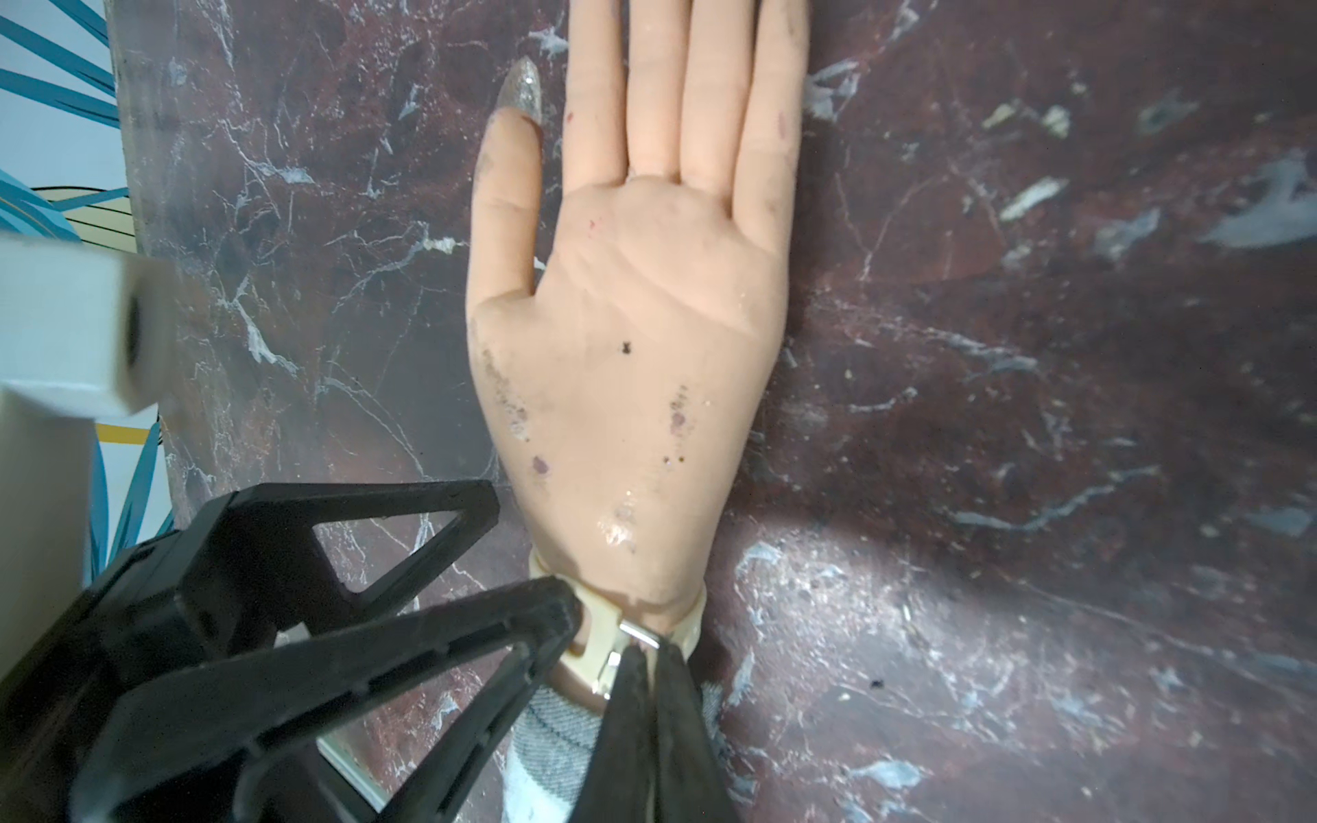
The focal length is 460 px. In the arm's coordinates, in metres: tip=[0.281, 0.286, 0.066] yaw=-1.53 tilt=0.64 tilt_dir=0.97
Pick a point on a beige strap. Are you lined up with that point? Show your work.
Beige strap: at (614, 632)
Going straight down, the gripper lands at: (713, 597)
Error right in the picture ≈ -0.017 m
Error up in the picture ≈ -0.004 m
Picture right, in the arm's axes = (cos(yaw), sin(yaw)) = (cos(-1.53), sin(-1.53)) = (0.041, -0.999)
Picture up, in the arm's axes = (-sin(yaw), cos(yaw)) = (0.999, 0.041)
Move = error right × picture right + error up × picture up = -0.017 × (0.041, -0.999) + (-0.004) × (0.999, 0.041) = (-0.005, 0.017) m
New position = tip + move = (0.281, 0.286) + (-0.005, 0.017) = (0.276, 0.303) m
Distance to move = √((-0.005)² + 0.017²) = 0.018 m
Lined up (within 0.02 m)? 0.018 < 0.02, so yes
